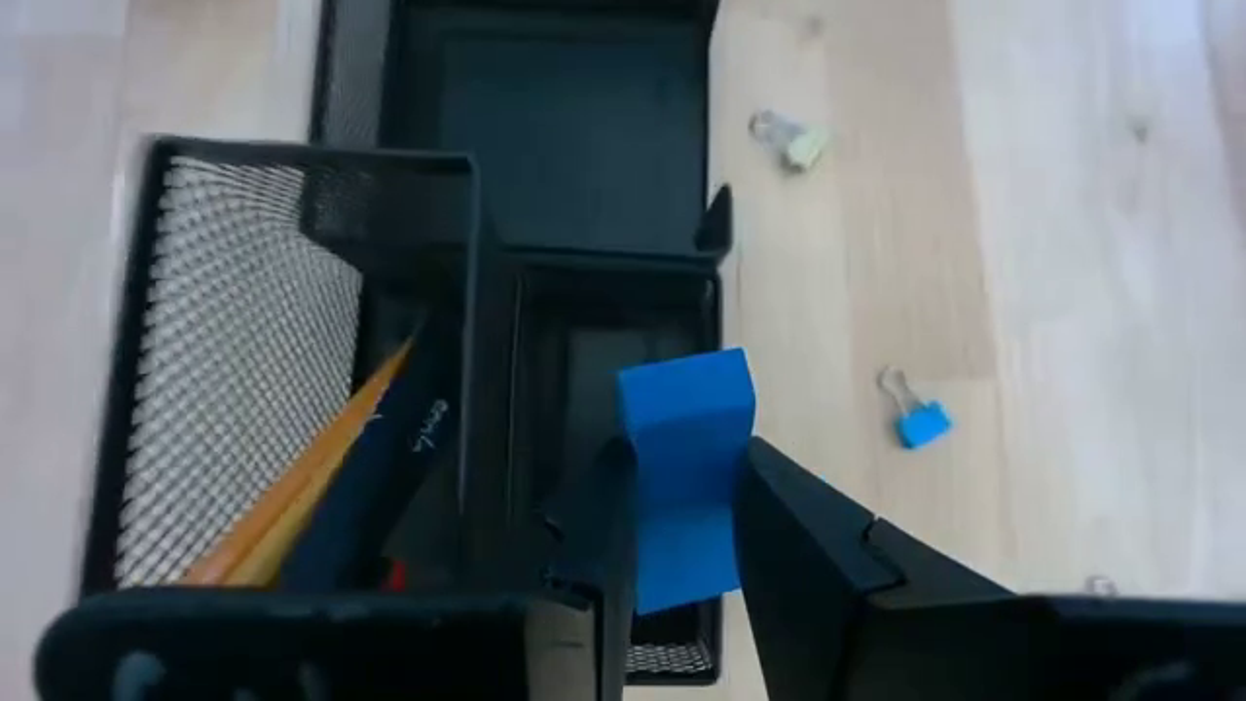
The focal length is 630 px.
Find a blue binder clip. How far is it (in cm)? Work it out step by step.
Position in the image: (923, 421)
Edges: (889, 366), (931, 441)
Span in the image = √((931 − 889)² + (441 − 366)²) = 86 px
True span ≈ 2.7 cm
Distance = focal length × true span / span in the image = 630 × 2.7 / 86 = 19.8 cm
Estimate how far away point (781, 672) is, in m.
0.08
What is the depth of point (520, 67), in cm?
21.1
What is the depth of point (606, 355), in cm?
19.4
